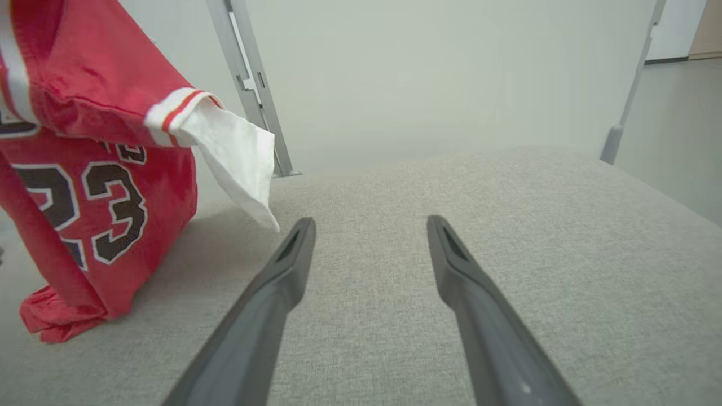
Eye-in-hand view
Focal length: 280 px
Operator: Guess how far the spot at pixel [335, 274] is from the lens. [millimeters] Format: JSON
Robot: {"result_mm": 251}
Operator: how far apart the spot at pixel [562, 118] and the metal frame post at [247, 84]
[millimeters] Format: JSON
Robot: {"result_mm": 839}
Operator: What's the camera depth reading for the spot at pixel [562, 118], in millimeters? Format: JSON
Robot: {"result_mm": 758}
